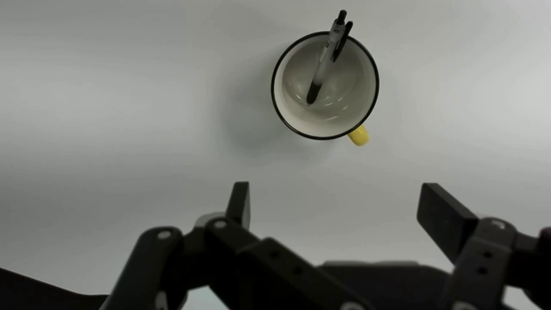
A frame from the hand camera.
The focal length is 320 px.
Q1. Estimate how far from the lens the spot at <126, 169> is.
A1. About 43.2 centimeters

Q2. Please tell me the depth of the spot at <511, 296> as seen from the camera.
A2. About 47.3 centimeters

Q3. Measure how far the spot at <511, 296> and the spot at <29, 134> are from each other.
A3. About 72.1 centimeters

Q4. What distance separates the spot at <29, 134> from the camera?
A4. About 42.0 centimeters

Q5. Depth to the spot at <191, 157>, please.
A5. About 41.6 centimeters

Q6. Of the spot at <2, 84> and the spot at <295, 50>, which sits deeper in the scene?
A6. The spot at <2, 84>

